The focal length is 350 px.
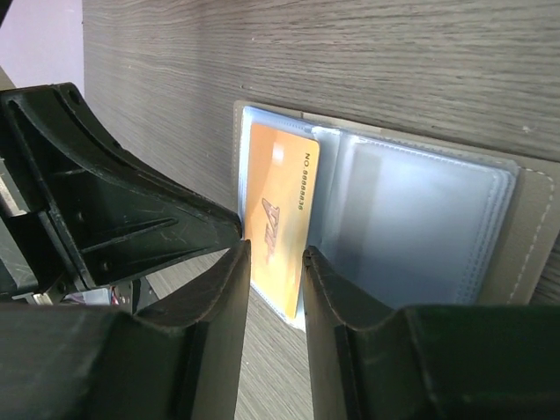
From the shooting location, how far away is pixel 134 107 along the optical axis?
1.202ft

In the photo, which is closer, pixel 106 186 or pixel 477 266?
pixel 477 266

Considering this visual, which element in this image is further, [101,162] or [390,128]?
[101,162]

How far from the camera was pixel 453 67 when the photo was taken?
10.7 centimetres

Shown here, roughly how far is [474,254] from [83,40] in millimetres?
661

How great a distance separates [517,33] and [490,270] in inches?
2.61

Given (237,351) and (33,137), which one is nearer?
(237,351)

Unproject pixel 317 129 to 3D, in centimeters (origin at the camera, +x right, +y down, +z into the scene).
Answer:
(1.5, -3.3, 14.1)

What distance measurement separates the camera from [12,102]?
5.52 inches

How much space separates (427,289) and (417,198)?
0.097 ft

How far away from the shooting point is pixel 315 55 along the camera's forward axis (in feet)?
0.502

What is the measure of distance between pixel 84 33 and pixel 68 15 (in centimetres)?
9.0

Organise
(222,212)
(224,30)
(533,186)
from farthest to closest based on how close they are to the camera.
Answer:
1. (224,30)
2. (222,212)
3. (533,186)

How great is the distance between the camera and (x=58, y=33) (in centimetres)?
58.6

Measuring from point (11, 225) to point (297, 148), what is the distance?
0.128 metres

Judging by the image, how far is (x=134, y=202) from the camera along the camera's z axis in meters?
0.174

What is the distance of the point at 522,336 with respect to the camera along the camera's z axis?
0.109ft

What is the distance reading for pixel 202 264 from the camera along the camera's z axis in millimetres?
266

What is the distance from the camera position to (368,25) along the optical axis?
130 millimetres

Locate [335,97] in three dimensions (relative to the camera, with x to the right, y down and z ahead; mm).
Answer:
(24, -48, 146)

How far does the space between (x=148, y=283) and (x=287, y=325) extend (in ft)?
0.802

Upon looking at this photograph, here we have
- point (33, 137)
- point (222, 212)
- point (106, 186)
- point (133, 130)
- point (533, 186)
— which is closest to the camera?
point (533, 186)

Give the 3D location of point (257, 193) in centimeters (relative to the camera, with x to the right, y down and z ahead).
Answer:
(-1.1, -0.9, 17.6)
